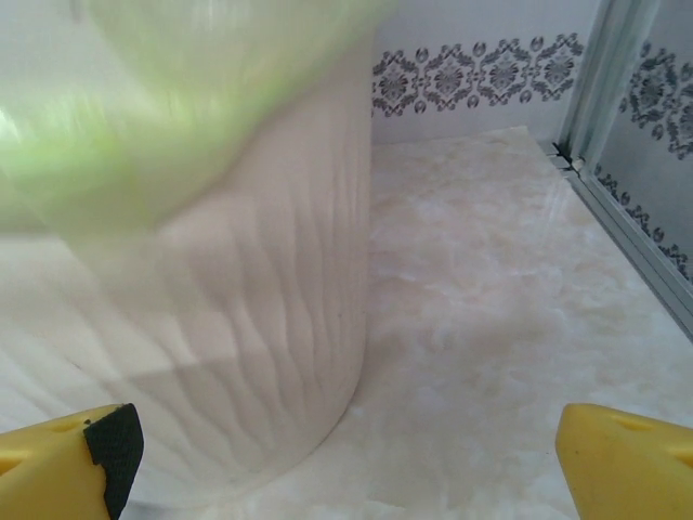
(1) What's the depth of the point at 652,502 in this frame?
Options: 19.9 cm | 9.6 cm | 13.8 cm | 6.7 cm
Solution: 6.7 cm
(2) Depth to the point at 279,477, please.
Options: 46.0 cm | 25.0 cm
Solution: 25.0 cm
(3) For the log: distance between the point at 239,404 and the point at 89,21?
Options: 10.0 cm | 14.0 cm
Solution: 14.0 cm
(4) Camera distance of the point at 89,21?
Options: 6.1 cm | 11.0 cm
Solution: 6.1 cm
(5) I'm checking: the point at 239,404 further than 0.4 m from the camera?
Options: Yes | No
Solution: No
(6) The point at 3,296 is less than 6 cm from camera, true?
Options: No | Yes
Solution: No
